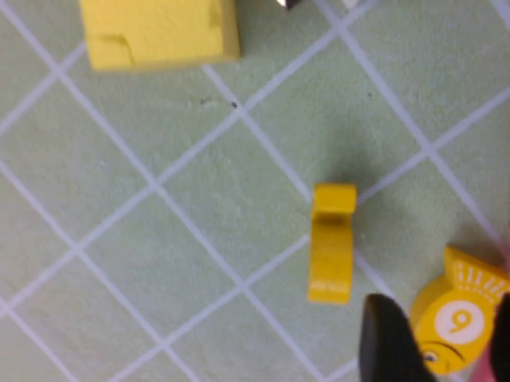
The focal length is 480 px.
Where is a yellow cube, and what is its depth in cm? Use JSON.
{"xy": [159, 32], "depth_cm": 11.9}
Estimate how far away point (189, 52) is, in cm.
11.9
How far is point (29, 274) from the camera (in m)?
0.18
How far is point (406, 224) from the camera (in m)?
0.16
